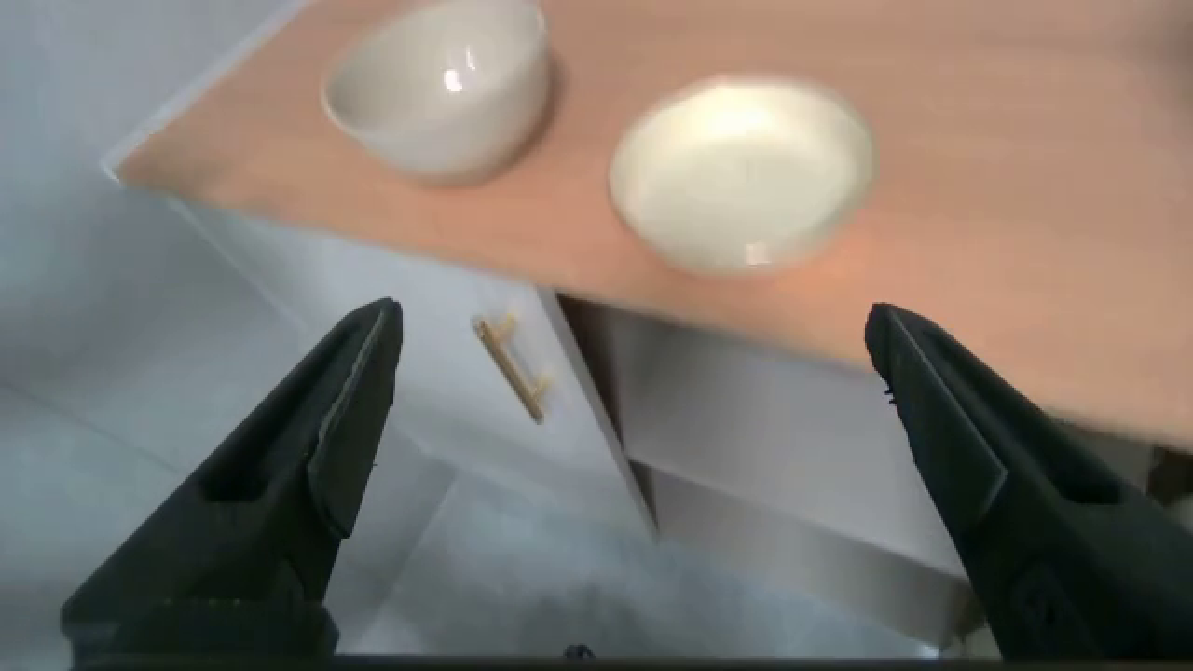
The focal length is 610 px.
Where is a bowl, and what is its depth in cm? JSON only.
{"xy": [438, 84], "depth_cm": 43.8}
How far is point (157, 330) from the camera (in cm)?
61.4
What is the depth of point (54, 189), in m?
0.507
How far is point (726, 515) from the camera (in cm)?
83.6
